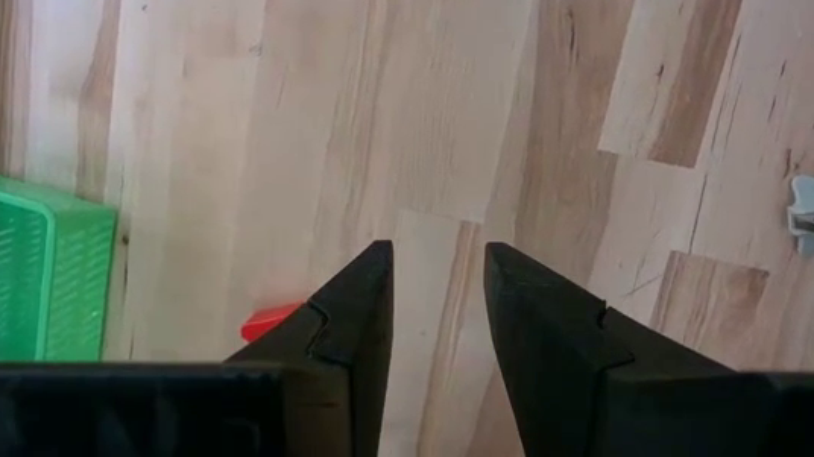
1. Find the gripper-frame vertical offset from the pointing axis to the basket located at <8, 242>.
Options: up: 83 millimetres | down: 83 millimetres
down: 83 millimetres
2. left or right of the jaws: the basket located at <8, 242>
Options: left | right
left
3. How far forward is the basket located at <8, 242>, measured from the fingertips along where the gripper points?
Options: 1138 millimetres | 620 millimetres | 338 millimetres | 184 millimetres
184 millimetres
